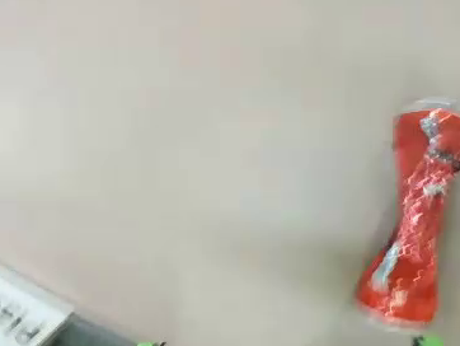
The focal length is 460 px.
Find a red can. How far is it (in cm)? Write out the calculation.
Location: (419, 224)
Edges: (390, 324), (442, 109)
Size in the image = √((442 - 390)² + (324 - 109)²) = 221 px
True size ≈ 12.0 cm
Depth = focal length · true size / size in the image = 460 · 12.0 / 221 = 25.0 cm
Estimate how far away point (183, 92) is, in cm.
30.9
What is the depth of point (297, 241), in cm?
30.2
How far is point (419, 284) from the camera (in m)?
0.244
